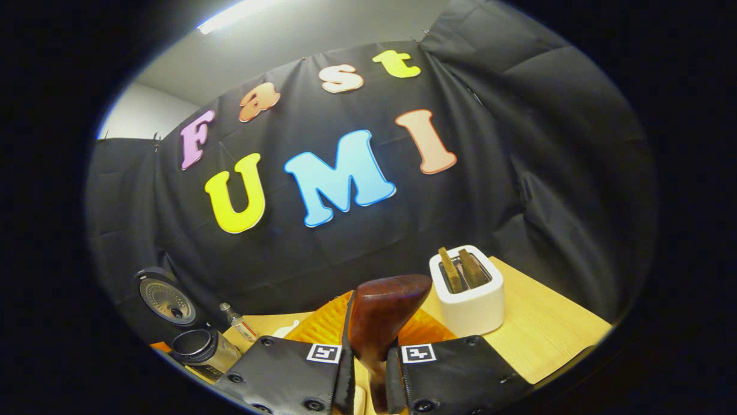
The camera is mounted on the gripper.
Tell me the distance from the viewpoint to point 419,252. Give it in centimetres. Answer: ~69.2 cm
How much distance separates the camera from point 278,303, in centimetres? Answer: ~66.4 cm
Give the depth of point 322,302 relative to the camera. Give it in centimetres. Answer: ~67.3 cm
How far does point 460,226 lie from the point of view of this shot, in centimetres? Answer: ~70.6 cm
